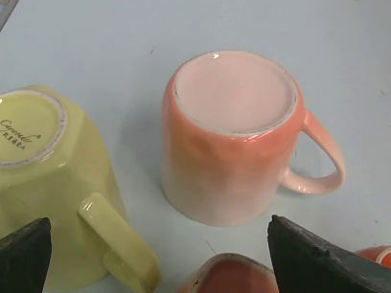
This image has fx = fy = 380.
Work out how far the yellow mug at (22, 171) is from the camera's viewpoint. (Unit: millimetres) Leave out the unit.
156
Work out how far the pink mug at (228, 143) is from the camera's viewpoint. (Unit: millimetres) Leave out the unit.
197
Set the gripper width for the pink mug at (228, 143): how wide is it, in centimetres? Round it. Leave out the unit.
9
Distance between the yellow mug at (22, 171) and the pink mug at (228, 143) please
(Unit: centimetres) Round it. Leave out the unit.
10
